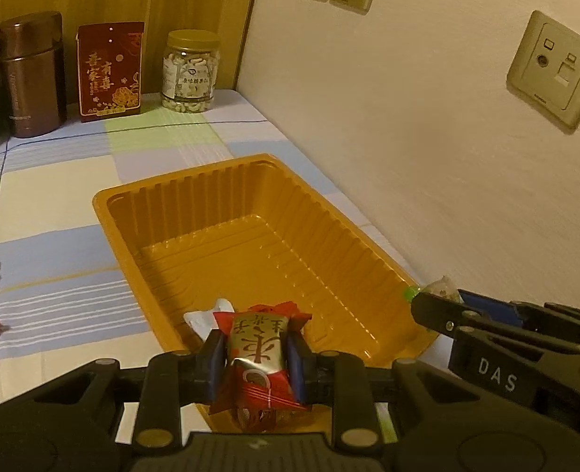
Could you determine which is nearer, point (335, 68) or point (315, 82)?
point (335, 68)

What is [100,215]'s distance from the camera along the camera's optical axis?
0.265 meters

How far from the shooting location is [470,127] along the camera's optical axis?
322mm

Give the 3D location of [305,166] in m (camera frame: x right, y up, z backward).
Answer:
(0.025, 0.108, -0.534)

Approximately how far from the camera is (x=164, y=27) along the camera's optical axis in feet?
1.745

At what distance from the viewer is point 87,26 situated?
0.381m

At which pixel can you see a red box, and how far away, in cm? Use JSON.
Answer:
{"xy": [110, 71], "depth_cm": 45.6}

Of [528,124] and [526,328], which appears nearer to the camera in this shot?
[526,328]

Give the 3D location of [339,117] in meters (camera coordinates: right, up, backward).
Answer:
(0.073, 0.171, -0.485)

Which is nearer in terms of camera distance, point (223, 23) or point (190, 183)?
point (190, 183)

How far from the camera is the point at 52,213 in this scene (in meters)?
0.336

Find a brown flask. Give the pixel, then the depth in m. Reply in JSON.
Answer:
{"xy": [30, 75], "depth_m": 0.376}

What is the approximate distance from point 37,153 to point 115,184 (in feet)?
0.530

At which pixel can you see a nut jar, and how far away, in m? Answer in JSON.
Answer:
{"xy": [192, 73], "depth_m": 0.529}

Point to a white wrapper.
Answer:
(204, 317)

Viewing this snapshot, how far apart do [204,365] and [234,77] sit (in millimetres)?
706

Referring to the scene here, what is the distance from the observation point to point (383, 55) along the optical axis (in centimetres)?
39.1

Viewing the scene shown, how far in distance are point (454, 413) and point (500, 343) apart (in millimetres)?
73

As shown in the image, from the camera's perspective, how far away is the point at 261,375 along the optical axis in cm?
12.7

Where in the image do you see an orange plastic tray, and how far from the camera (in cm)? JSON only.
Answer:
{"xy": [267, 209], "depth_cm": 40.6}

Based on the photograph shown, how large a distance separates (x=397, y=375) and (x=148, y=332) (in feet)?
0.776

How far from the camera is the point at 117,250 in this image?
24.5 cm
